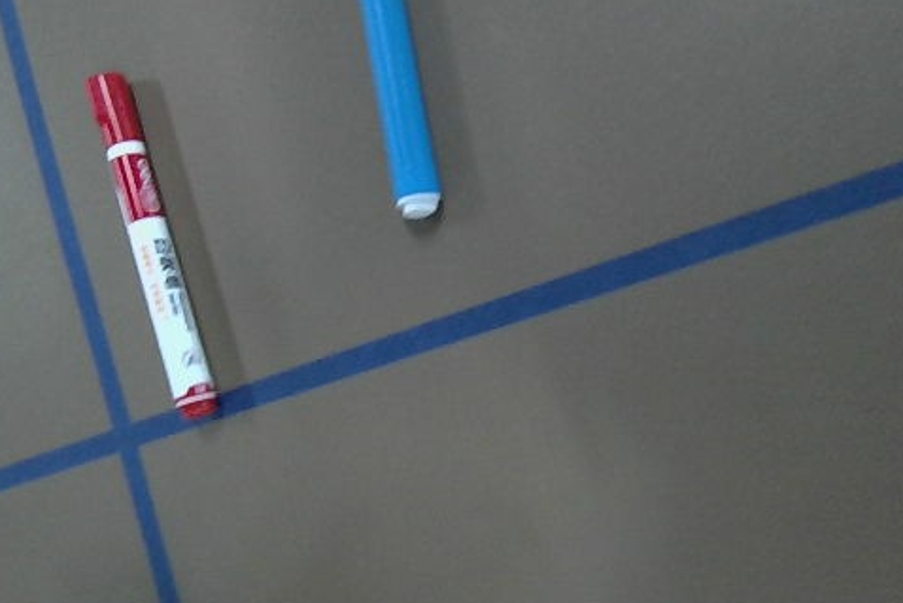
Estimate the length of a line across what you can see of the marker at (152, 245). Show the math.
Actual span ≈ 14.3 cm
Endpoints: (104, 74), (200, 416)
Span in pixels = √((200 − 104)² + (416 − 74)²) = 355 px
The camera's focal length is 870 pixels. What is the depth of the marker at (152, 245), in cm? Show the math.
Depth = focal length × actual span / span in pixels = 870 × 14.3 / 355 = 35.0 cm
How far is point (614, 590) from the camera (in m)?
0.281
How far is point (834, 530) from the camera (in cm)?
25.5
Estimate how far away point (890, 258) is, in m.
0.249
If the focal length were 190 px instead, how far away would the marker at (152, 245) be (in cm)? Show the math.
Depth = focal length × actual span / span in pixels = 190 × 14.3 / 355 = 7.7 cm
